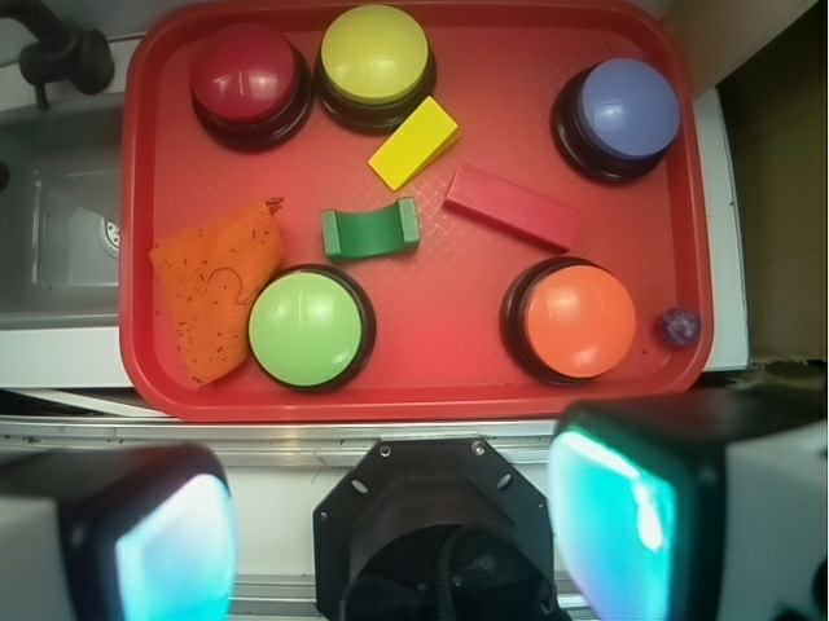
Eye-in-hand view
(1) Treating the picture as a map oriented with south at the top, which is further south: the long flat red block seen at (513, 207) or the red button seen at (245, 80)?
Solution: the red button
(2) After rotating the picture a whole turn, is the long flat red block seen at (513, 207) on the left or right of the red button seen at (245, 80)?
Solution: right
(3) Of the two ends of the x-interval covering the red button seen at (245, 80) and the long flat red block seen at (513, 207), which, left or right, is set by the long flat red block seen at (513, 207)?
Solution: right
